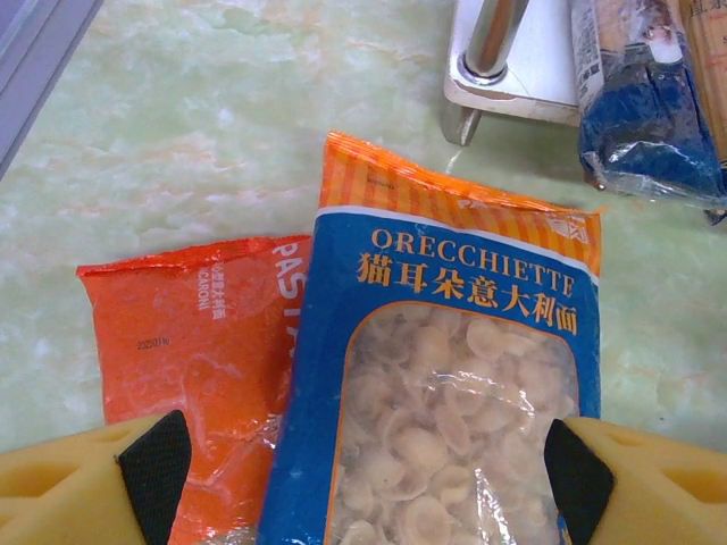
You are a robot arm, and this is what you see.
- what depth is pixel <690, 269> at
1) 59.7 cm
2) 117.8 cm
3) 30.2 cm
- 3
- Pixel <276, 181> or pixel <411, 18>: which one is nearer the camera?
1) pixel <411, 18>
2) pixel <276, 181>
- 2
- quick check: pixel <21, 460> or the orange bag @ <187, 341> closer to cam?
1) the orange bag @ <187, 341>
2) pixel <21, 460>
- 2
- I need to know: is pixel <47, 100> nearer the camera than pixel <319, 258> is?
1) No
2) Yes
- 1
